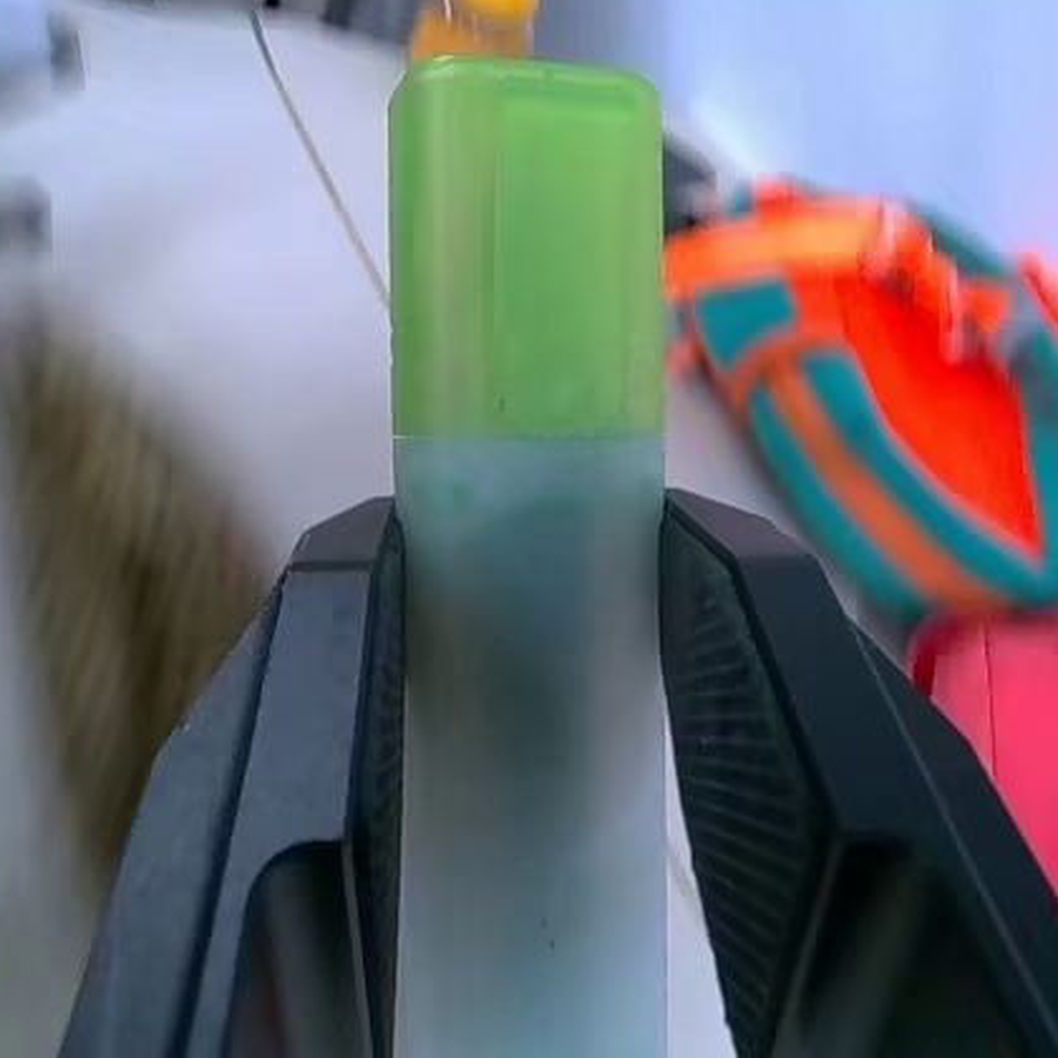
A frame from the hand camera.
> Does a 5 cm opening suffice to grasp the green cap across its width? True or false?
true
